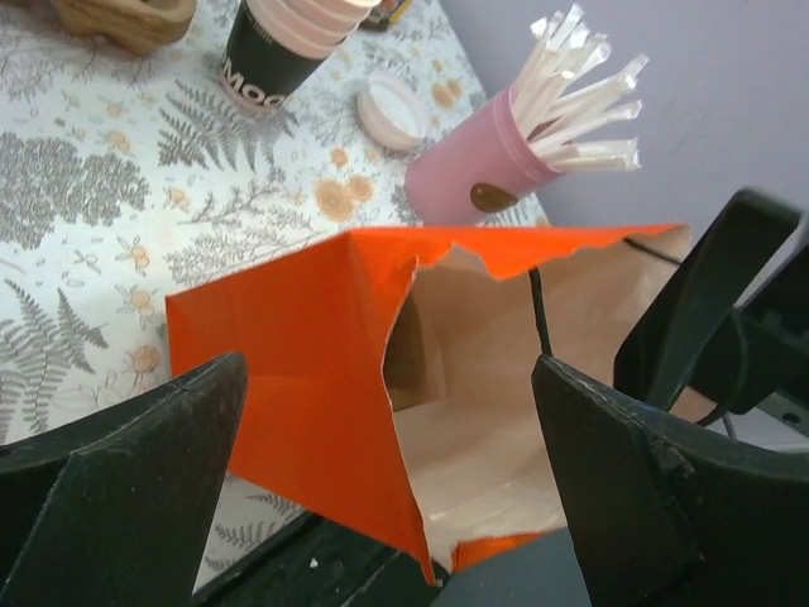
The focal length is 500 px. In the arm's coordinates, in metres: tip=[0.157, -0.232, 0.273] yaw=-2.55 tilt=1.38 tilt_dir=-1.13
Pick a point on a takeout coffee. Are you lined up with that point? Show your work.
Takeout coffee: at (276, 47)
Where the gripper would land, going straight down: (153, 462)
Offset right in the picture: about 0.002 m
Offset up in the picture: about 0.308 m
Picture right, in the arm's axes = (cos(yaw), sin(yaw)) = (cos(-2.55), sin(-2.55)) = (-0.830, -0.558)
Picture up, in the arm's axes = (-sin(yaw), cos(yaw)) = (0.558, -0.830)
Move = offset right * picture right + offset up * picture up = 0.002 * (-0.830, -0.558) + 0.308 * (0.558, -0.830) = (0.170, -0.257) m
New position = tip + move = (0.157, -0.232) + (0.170, -0.257) = (0.327, -0.489) m
Length of the move = sqrt(0.170^2 + (-0.257)^2) = 0.308 m
Lined up (within 0.02 m)? 0.308 >= 0.02, so no
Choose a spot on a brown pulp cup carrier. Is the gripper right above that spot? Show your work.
Brown pulp cup carrier: at (142, 25)
Where the gripper would land, going straight down: (153, 462)
Offset right in the picture: about -0.087 m
Offset up in the picture: about 0.291 m
Picture right, in the arm's axes = (cos(yaw), sin(yaw)) = (cos(-2.55), sin(-2.55)) = (-0.830, -0.558)
Picture up, in the arm's axes = (-sin(yaw), cos(yaw)) = (0.558, -0.830)
Move = offset right * picture right + offset up * picture up = -0.087 * (-0.830, -0.558) + 0.291 * (0.558, -0.830) = (0.235, -0.193) m
New position = tip + move = (0.157, -0.232) + (0.235, -0.193) = (0.392, -0.425) m
Length of the move = sqrt(0.235^2 + (-0.193)^2) = 0.304 m
Lined up (within 0.02 m)? 0.304 >= 0.02, so no
